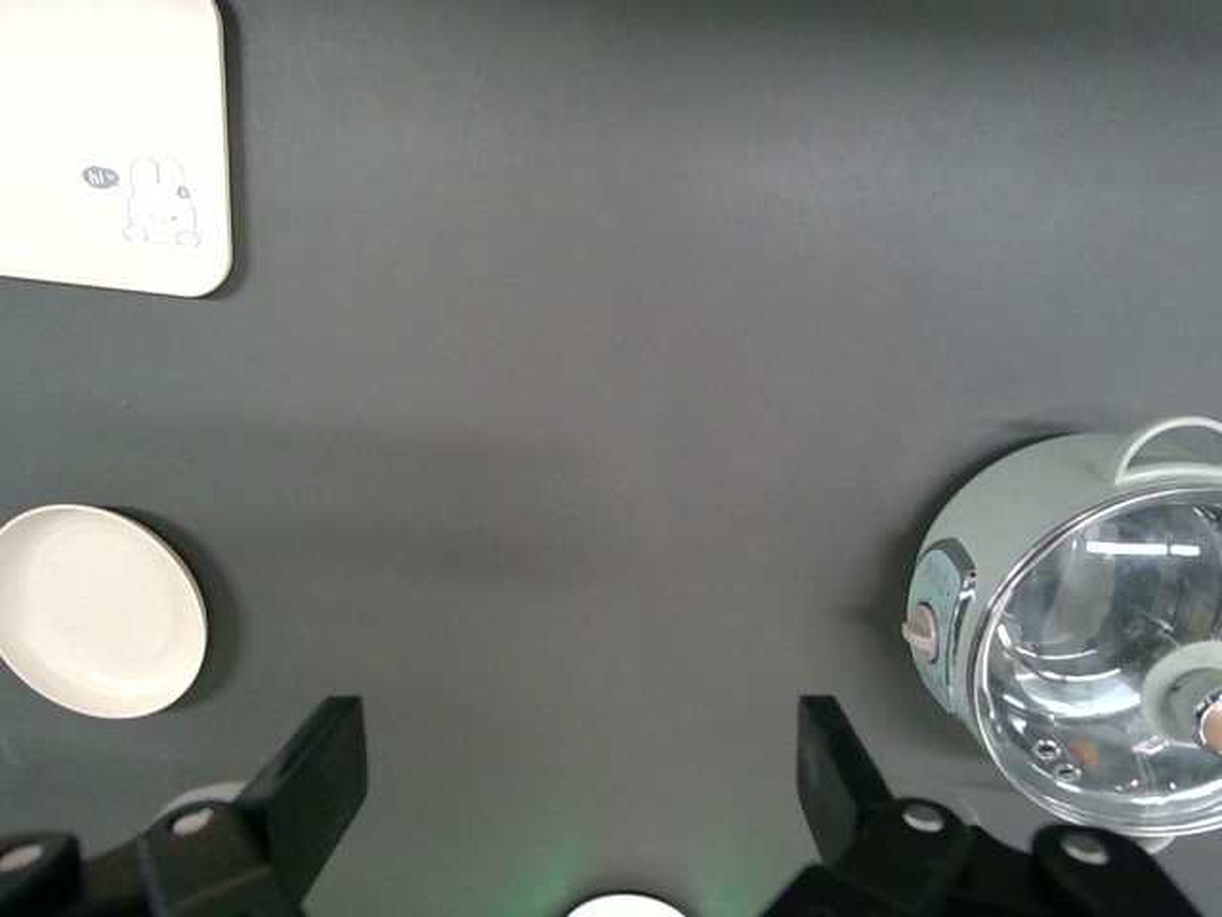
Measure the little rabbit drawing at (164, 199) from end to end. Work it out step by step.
Physical size ≈ 6.1 cm
Opposite edges: (161, 243), (168, 160)
Apparent size = √((168 − 161)² + (243 − 160)²) = 83 px
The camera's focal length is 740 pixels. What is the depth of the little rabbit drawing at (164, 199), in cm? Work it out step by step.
Distance from the camera = focal length × physical size ÷ apparent size = 740 × 6.1 ÷ 83 = 54.4 cm
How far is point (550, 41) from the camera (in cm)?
50.1
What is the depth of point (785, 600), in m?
0.60
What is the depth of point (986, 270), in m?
0.52
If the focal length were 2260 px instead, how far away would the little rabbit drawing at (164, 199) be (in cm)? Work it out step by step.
Distance from the camera = focal length × physical size ÷ apparent size = 2260 × 6.1 ÷ 83 = 166.1 cm
